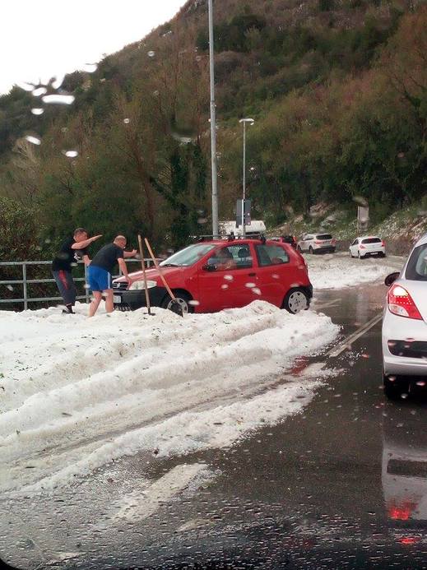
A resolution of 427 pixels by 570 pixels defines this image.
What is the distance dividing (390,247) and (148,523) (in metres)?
54.3

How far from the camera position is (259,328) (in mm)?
12750

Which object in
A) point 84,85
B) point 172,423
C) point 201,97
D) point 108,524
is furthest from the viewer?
point 84,85

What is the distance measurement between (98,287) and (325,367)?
6.02m

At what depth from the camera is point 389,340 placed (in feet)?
24.2

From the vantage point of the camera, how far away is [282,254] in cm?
1595

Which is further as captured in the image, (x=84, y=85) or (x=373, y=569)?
(x=84, y=85)

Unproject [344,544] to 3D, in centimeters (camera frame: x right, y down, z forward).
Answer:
(64, 127, 388)

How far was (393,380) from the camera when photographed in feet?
24.8

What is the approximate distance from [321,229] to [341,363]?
6382cm

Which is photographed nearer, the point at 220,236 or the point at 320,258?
the point at 220,236

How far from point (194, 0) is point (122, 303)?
6094 cm

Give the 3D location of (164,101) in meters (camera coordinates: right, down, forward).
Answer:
(-2.07, -7.69, 33.44)

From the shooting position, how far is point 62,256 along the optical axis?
50.1 ft

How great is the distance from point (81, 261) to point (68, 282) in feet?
1.62

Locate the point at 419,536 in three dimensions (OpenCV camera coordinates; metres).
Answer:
(1.03, 1.26, 3.98)

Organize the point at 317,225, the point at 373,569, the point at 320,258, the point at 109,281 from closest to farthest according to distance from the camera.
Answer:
the point at 373,569, the point at 109,281, the point at 320,258, the point at 317,225

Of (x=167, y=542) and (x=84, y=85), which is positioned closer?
(x=167, y=542)

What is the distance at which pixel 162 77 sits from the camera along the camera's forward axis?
33438 mm

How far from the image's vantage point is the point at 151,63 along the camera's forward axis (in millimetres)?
34500

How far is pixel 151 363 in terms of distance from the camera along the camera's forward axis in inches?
353

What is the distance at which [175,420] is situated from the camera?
655cm

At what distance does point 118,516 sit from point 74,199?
31.0 m
